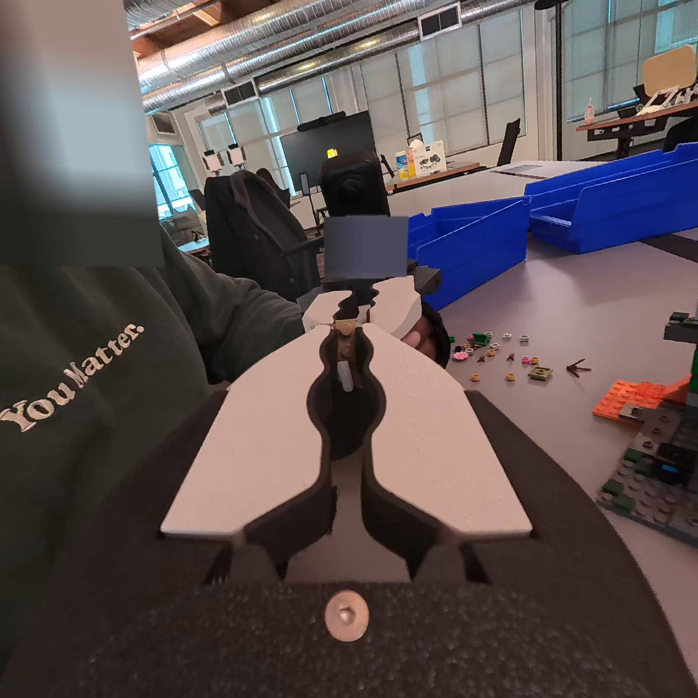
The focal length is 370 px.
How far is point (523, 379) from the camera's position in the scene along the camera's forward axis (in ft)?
1.13

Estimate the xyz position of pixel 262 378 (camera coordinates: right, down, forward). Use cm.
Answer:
(-2.3, 0.8, 10.0)

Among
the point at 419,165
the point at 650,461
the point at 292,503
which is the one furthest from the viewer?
the point at 419,165

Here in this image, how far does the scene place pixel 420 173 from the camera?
3.07 meters

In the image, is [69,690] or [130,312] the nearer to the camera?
[69,690]

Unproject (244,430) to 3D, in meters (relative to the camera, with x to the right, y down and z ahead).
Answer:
(-0.024, 0.018, 0.083)

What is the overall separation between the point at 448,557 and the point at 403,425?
30mm

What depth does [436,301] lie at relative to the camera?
534 mm

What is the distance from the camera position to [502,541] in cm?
6.2

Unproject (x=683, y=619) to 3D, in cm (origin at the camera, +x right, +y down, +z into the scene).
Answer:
(14.5, 11.7, 16.1)

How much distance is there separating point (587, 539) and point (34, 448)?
26.4cm

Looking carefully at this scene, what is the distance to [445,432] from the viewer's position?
83mm

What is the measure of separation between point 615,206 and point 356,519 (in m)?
0.60

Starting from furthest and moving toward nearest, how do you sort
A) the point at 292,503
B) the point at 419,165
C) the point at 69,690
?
the point at 419,165 → the point at 292,503 → the point at 69,690

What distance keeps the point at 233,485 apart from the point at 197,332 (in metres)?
0.38

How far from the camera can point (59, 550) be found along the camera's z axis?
0.20 meters

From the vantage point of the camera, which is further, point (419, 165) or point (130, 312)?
point (419, 165)

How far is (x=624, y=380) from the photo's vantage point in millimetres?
309

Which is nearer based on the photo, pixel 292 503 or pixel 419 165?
pixel 292 503

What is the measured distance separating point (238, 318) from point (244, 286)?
0.05 m

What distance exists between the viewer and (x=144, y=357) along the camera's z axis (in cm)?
30.3

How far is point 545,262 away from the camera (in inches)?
24.34

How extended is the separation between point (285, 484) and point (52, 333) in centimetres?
26.0
